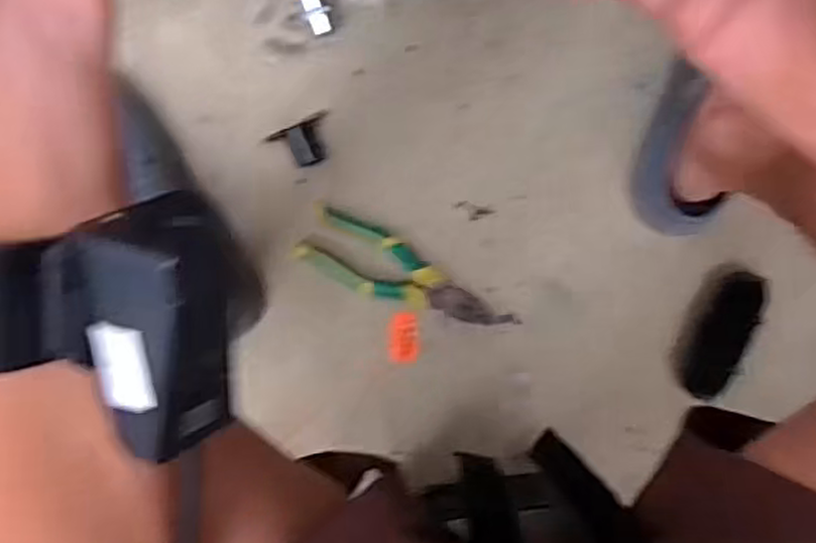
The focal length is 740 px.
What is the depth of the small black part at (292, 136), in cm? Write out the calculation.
Edges: (264, 141), (325, 113)
Actual size across the line of sight ≈ 6.2 cm
Size in the image = sqrt((325 - 264)^2 + (141 - 113)^2) = 67 px
Distance = focal length * actual size / size in the image = 740 * 6.2 / 67 = 68.5 cm
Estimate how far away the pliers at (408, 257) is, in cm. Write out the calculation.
Edges: (321, 222), (518, 321)
Actual size across the line of sight ≈ 21.0 cm
Size in the image = sqrt((518 - 321)^2 + (321 - 222)^2) = 220 px
Distance = focal length * actual size / size in the image = 740 * 21.0 / 220 = 70.6 cm
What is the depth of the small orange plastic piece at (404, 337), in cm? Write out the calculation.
Edges: (405, 311), (404, 364)
Actual size across the line of sight ≈ 5.1 cm
Size in the image = sqrt((405 - 404)^2 + (364 - 311)^2) = 53 px
Distance = focal length * actual size / size in the image = 740 * 5.1 / 53 = 71.2 cm
